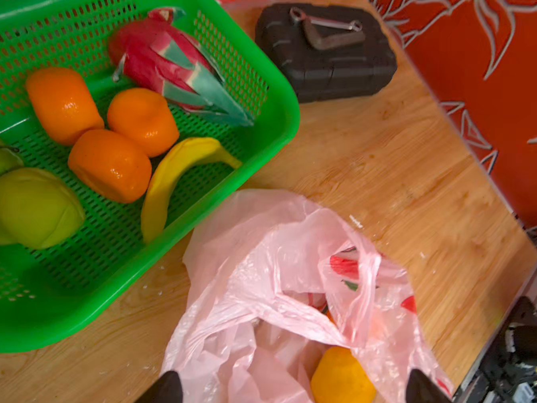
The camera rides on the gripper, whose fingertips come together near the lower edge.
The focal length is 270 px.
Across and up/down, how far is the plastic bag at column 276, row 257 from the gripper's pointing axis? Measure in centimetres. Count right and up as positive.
(-1.0, -2.1)
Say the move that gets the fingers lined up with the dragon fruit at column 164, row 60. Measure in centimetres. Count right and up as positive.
(-14.3, 11.2)
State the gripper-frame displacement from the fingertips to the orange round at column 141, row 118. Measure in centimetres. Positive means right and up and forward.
(-16.8, 5.7, 26.6)
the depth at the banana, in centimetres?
34.0
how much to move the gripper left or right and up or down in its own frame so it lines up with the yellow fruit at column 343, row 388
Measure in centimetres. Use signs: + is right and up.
(5.8, -19.0)
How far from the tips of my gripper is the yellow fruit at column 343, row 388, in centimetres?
23.7
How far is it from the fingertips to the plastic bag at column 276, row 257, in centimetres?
11.6
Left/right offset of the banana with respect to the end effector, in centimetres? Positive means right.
-12.0
